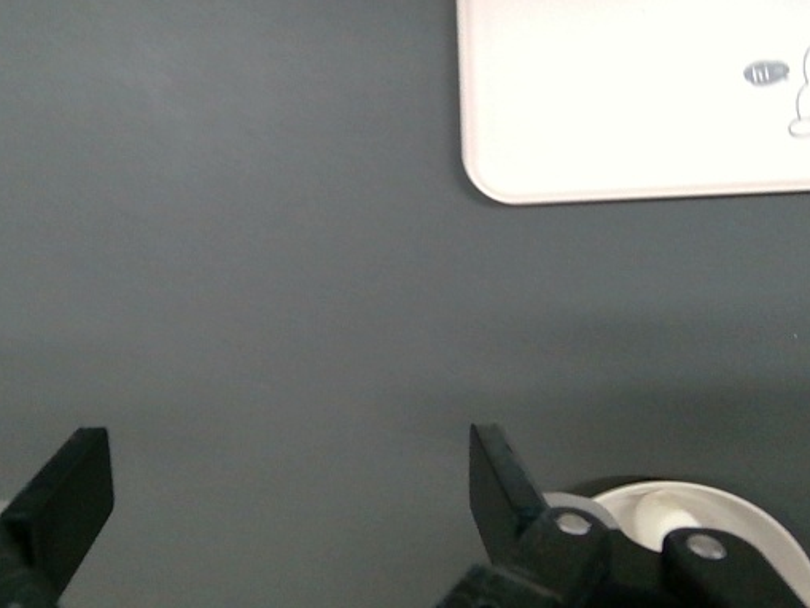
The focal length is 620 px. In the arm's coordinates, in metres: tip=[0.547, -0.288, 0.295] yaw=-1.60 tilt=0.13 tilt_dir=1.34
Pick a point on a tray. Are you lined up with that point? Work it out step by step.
Tray: at (662, 18)
Where the gripper would land: (367, 290)
Offset right in the image ≈ 0.202 m
Offset up in the image ≈ 0.187 m
Image right, in the arm's axes = (cos(yaw), sin(yaw)) = (cos(-1.60), sin(-1.60)) = (-0.029, -1.000)
Image up, in the arm's axes = (-sin(yaw), cos(yaw)) = (1.000, -0.029)
Move = offset right * image right + offset up * image up = 0.202 * (-0.029, -1.000) + 0.187 * (1.000, -0.029) = (0.181, -0.207) m
Target = tip + move = (0.547, -0.288) + (0.181, -0.207) = (0.728, -0.495) m
Distance to move = sqrt(0.181^2 + (-0.207)^2) = 0.275 m
Lined up (within 0.02 m)? 0.275 >= 0.02, so no
